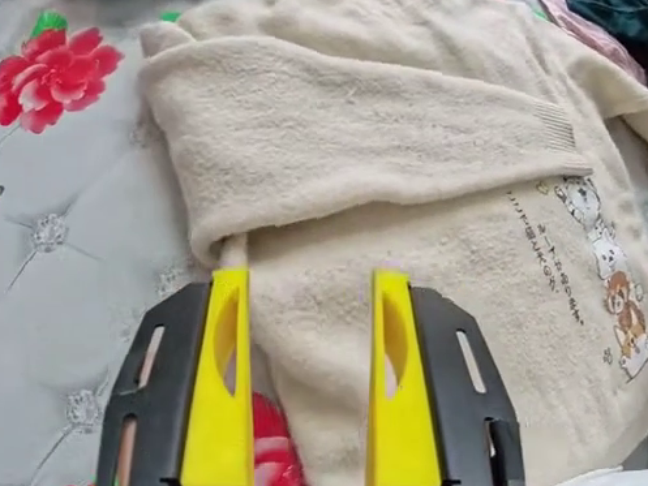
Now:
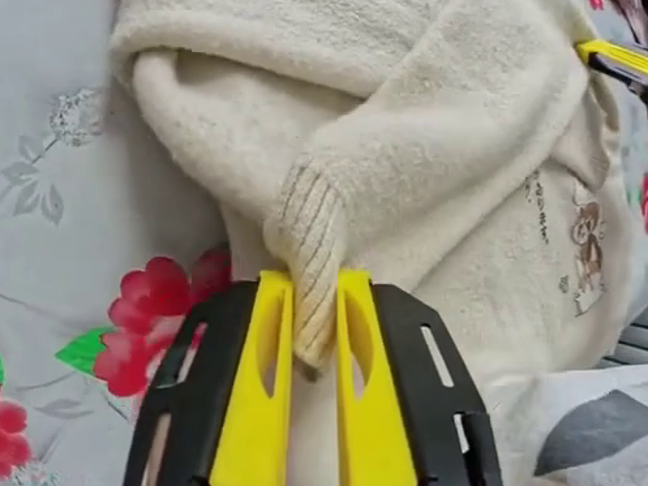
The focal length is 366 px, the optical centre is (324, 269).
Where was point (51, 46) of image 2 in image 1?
[145, 232]
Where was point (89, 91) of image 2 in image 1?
[181, 268]
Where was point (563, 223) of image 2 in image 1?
[594, 299]
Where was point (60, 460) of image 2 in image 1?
out of view
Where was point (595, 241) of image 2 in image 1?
[632, 305]
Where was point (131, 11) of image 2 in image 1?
[206, 206]
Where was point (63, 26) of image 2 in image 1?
[152, 215]
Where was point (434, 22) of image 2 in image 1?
[442, 164]
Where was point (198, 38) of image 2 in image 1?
[262, 224]
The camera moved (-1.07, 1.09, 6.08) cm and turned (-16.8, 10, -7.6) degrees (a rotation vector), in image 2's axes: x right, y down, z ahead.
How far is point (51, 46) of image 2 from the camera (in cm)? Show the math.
Match in image 1: (145, 232)
Lens distortion: too large to triangulate
Estimated depth ≈ 16.1 cm
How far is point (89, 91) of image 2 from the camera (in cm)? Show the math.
Match in image 1: (181, 268)
Lens distortion: too large to triangulate
Estimated depth ≈ 17.6 cm
